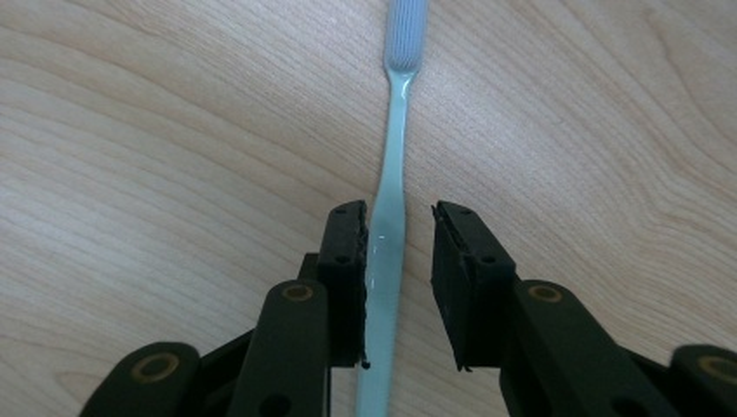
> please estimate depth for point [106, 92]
Maybe 4.9in.
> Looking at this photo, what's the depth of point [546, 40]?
Roughly 4.9in.
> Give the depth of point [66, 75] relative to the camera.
4.9in or so.
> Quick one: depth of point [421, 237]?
Close to 5.4in.
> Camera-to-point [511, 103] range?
It's roughly 5.1in from the lens.
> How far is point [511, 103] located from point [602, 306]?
Around 3.4in, point to point.
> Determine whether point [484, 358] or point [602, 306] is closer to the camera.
Point [484, 358] sits closer.
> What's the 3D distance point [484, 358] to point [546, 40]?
Just about 4.1in.
